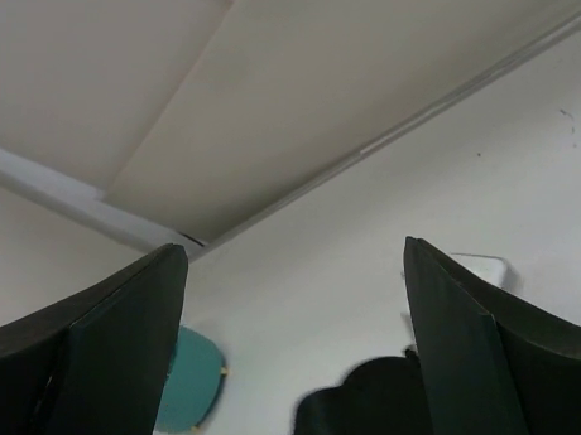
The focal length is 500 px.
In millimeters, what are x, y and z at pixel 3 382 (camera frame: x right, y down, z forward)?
(-36, 21, 65)

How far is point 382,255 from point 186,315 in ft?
1.514

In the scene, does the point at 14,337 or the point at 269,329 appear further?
the point at 269,329

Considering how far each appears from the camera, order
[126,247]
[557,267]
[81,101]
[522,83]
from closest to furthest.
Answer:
1. [557,267]
2. [522,83]
3. [81,101]
4. [126,247]

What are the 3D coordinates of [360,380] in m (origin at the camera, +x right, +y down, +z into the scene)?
(0.031, 0.070, 0.219)

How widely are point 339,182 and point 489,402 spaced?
2.400ft

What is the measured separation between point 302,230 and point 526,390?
2.457 ft

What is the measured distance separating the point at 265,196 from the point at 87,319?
900mm

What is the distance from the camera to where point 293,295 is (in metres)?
0.741

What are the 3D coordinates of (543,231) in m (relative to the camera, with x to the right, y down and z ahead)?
(0.252, 0.014, 0.486)

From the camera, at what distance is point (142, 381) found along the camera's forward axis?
0.373 ft

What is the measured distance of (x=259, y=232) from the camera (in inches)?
35.92

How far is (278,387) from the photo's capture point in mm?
663

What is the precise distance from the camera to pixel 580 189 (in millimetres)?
477

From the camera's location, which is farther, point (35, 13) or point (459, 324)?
point (35, 13)

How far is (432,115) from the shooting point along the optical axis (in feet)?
2.336

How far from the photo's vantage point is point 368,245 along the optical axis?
673 millimetres

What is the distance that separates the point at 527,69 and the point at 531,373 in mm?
649

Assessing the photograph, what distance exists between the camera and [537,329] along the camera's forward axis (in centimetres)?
7.9

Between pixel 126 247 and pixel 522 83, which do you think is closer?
pixel 522 83

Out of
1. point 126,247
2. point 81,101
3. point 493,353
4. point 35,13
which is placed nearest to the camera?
point 493,353

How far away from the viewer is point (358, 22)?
63.0cm

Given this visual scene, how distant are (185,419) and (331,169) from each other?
441mm
